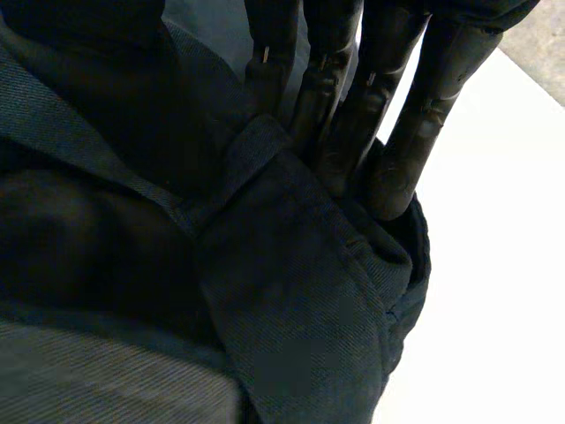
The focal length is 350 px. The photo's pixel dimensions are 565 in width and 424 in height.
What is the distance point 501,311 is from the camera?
0.218 m

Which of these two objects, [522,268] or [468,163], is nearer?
[522,268]

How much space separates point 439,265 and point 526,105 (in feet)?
1.190

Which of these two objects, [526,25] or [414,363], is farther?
[526,25]

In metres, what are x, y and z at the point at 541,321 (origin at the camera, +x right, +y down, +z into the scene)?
(0.173, 0.074, 0.227)

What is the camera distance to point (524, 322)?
0.723 ft

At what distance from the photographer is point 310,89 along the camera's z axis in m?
0.126

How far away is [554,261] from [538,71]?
400 mm

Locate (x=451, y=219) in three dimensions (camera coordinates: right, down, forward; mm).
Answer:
(124, 7, 250)

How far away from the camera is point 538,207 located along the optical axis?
1.012 ft

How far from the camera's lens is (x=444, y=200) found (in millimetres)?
260

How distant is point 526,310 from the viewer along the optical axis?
0.746 feet

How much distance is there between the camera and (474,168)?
0.303 m

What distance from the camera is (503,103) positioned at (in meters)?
0.420

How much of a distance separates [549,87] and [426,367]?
1.793 ft

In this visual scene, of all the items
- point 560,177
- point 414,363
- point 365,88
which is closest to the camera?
point 365,88

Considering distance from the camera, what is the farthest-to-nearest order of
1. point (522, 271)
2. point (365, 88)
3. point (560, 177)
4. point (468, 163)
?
point (560, 177) → point (468, 163) → point (522, 271) → point (365, 88)

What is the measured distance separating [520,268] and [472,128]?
0.157m

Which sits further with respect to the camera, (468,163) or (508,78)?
(508,78)

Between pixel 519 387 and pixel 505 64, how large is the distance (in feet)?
1.634

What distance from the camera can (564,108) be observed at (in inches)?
20.19

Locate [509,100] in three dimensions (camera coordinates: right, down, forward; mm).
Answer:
(291, -138, 436)

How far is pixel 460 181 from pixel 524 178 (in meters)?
0.098
